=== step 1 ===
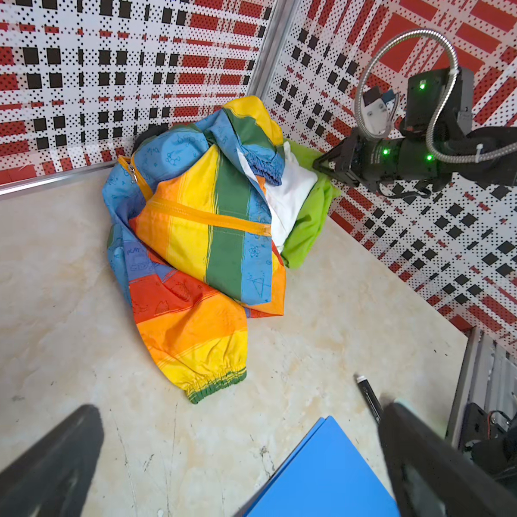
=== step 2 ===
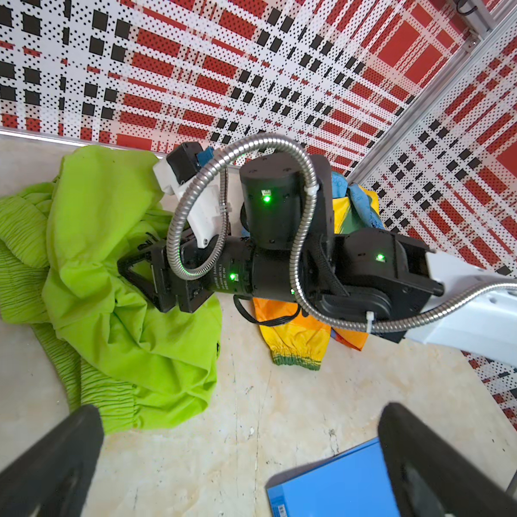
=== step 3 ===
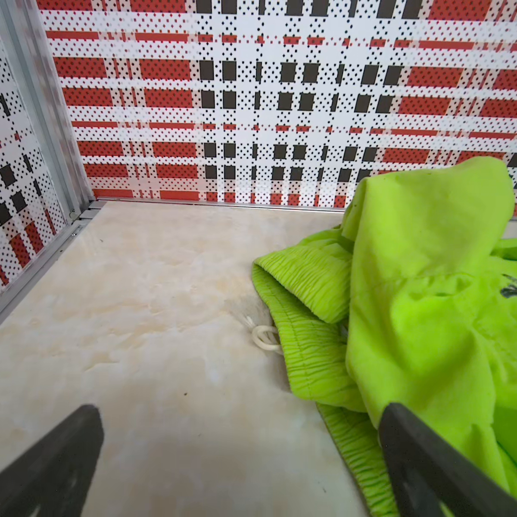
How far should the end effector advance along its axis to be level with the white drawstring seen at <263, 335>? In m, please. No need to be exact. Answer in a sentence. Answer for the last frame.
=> The axial distance from the jaws to the white drawstring seen at <263, 335> is 0.14 m.
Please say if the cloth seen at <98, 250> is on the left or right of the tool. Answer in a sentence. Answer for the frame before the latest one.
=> To line up with the cloth seen at <98, 250>, the gripper must shift left.
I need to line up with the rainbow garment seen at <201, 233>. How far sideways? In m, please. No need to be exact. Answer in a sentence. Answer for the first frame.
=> The left-right offset of the rainbow garment seen at <201, 233> with respect to the end effector is 0.05 m to the left.
